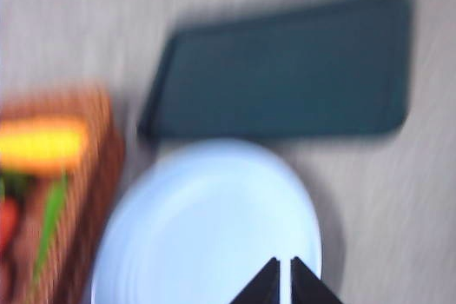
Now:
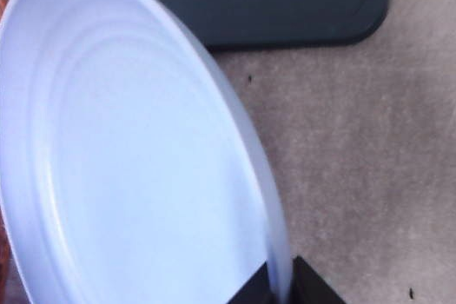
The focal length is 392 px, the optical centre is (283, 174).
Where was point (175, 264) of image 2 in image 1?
out of view
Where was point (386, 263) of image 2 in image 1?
out of view
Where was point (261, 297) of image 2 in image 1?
on the gripper
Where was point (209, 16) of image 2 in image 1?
[267, 114]
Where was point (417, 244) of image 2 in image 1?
out of view
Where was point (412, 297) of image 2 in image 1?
out of view
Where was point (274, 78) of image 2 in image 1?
[317, 163]
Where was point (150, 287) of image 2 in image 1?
out of view
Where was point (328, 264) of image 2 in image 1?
out of view
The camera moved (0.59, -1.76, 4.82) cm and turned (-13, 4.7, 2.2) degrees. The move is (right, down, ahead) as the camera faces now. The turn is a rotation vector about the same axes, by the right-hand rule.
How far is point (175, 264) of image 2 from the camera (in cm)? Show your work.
Match in image 1: out of view, so can't triangulate
Depth ≈ 16.7 cm
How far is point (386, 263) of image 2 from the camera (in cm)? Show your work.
Match in image 1: out of view, so can't triangulate
Depth ≈ 21.6 cm
